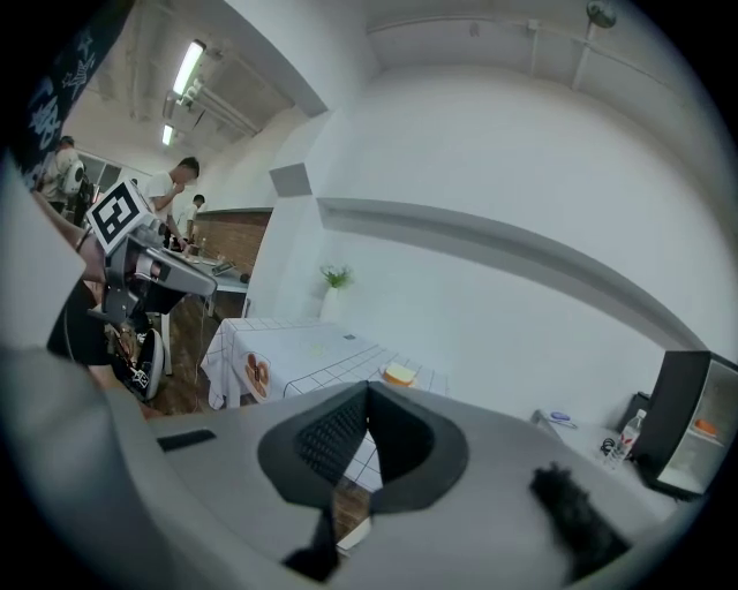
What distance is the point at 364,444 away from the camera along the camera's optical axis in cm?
29.3

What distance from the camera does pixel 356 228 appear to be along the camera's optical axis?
41.03 inches

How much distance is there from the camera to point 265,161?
4.891 ft

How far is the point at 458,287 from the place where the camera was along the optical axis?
2.575ft

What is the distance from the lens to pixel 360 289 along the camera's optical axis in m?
1.004

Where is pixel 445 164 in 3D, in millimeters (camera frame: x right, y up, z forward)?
(366, 635, 696)

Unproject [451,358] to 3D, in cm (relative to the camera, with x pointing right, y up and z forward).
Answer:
(39.3, -32.0, 77.4)

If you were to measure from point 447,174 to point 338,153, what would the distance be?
2.471ft

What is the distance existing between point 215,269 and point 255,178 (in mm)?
1155

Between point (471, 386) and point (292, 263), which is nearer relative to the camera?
point (471, 386)

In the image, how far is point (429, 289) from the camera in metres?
0.843

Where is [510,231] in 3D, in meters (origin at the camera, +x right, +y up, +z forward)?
(0.604, 0.271, 0.610)

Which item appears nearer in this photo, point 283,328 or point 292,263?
point 283,328

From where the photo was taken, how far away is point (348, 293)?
1035 millimetres

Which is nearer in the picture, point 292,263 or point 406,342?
point 406,342

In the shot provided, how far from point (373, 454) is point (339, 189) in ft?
3.822

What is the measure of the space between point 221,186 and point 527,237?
3763 mm

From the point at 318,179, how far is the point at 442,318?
1.107m

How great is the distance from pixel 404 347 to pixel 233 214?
2636mm

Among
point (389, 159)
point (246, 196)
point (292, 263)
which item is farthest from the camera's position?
point (246, 196)

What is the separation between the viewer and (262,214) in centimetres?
153.5

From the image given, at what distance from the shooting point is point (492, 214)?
23.72 inches

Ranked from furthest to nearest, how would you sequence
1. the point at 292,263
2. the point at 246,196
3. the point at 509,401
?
the point at 246,196, the point at 292,263, the point at 509,401
